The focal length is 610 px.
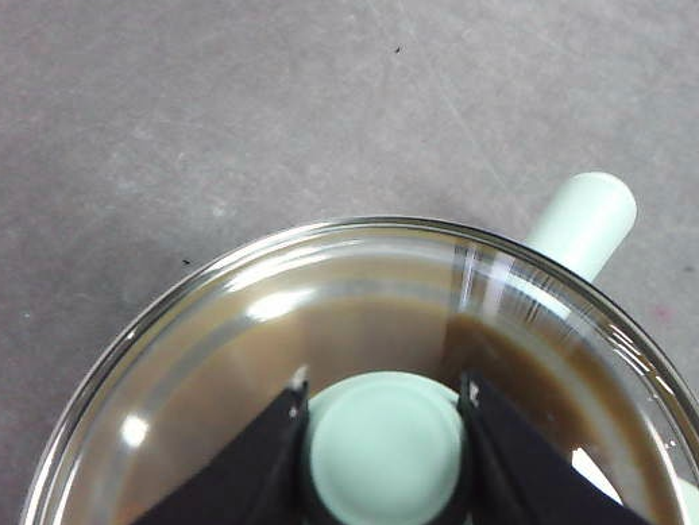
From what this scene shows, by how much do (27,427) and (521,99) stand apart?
360 millimetres

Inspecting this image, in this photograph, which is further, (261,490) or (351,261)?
(351,261)

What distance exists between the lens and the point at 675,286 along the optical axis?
13.71 inches

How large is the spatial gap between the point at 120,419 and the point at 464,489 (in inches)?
3.63

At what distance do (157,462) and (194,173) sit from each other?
26.6 cm

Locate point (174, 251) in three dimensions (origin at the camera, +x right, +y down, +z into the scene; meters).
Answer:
(-0.102, -0.006, 0.365)

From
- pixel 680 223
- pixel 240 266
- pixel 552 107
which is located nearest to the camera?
pixel 240 266

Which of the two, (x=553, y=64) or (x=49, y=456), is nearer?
(x=49, y=456)

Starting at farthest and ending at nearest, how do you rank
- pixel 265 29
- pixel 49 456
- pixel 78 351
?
pixel 265 29, pixel 78 351, pixel 49 456

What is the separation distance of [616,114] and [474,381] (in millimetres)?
366

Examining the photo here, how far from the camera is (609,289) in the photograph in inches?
13.70

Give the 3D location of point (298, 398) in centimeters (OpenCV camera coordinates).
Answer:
(-0.9, 2.4, 11.1)

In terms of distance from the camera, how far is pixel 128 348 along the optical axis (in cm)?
15.6

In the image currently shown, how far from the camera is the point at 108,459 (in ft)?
0.498

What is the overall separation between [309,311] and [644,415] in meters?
0.089

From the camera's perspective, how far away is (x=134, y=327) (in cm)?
15.8

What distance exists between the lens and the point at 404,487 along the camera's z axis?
9.8 cm

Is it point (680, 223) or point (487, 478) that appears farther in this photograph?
point (680, 223)

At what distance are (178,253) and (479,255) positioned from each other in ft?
0.782

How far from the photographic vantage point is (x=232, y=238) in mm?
369

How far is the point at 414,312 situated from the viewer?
6.70 inches

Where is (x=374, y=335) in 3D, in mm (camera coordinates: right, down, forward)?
(7, 20, 171)

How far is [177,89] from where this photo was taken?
0.433m
